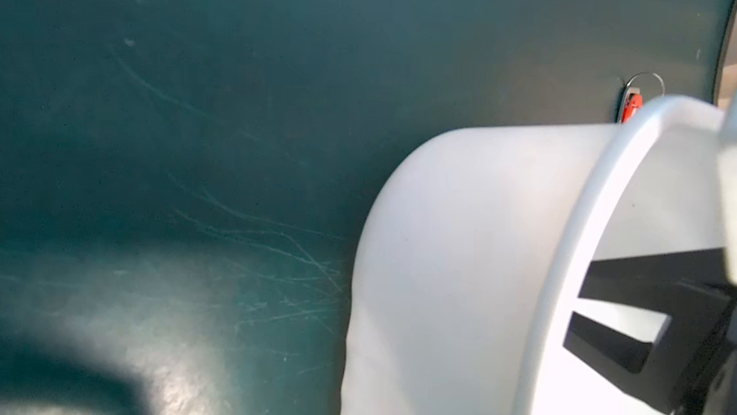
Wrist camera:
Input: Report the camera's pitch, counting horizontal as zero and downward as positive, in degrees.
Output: 46 deg
